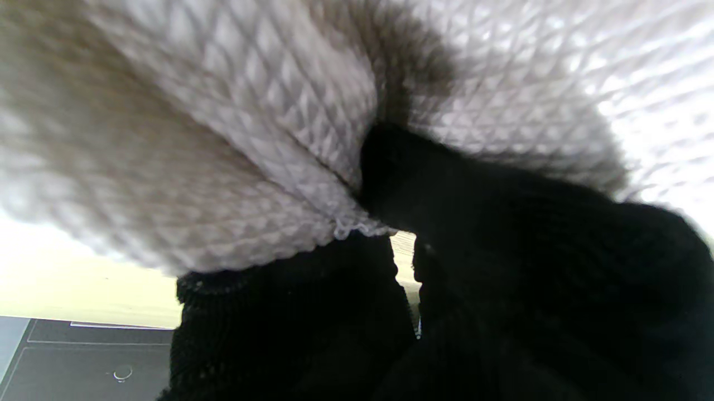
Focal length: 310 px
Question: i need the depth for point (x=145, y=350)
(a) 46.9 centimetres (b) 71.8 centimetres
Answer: (a) 46.9 centimetres

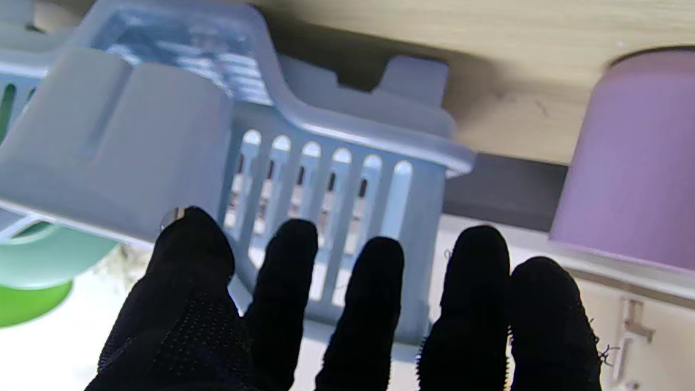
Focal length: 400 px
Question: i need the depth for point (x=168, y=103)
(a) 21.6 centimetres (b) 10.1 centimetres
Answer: (a) 21.6 centimetres

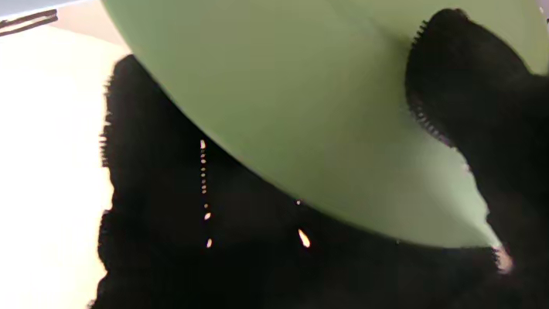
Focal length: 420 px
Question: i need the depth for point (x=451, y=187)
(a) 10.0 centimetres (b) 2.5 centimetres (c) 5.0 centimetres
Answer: (a) 10.0 centimetres

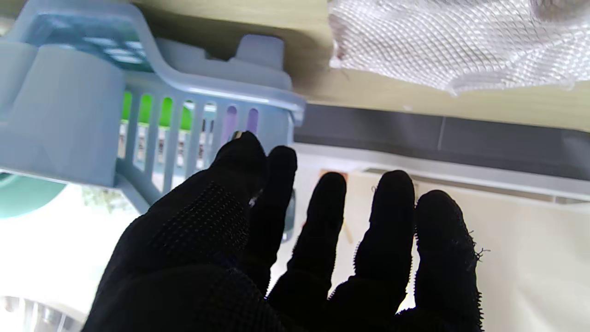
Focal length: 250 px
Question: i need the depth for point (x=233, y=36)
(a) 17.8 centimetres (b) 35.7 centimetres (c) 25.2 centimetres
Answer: (c) 25.2 centimetres

